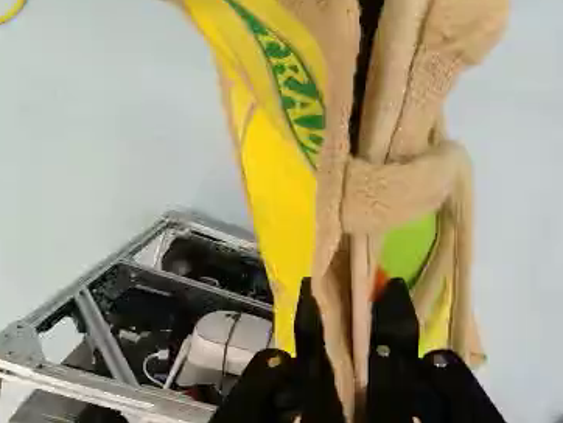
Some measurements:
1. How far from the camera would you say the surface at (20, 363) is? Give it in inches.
15.8 inches
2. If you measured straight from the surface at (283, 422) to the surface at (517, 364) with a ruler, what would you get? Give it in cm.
119.5 centimetres
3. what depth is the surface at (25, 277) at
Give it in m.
1.071 metres
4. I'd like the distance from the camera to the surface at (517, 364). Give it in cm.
101.6 centimetres
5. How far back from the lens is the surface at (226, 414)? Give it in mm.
113 millimetres
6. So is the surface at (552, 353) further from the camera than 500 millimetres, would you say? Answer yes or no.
yes
